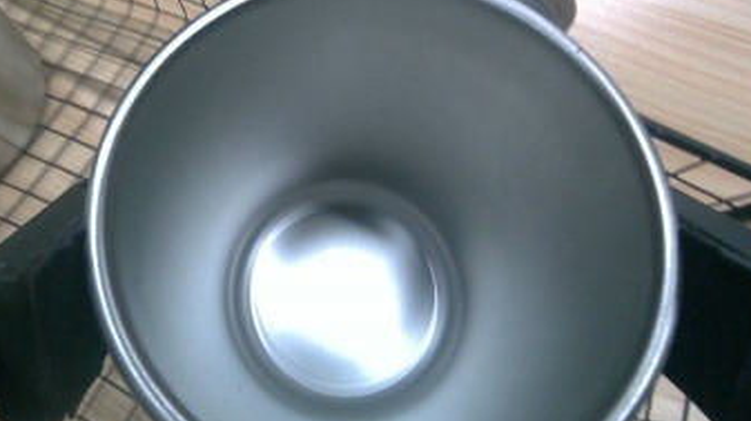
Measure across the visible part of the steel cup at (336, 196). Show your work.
Real size ≈ 7.9 cm
Opposite edges: (90, 196), (667, 196)
Size in pixels = 667 - 90 = 577 px
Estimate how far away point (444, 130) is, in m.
0.094
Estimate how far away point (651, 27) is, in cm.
21.6
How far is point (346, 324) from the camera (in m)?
0.109
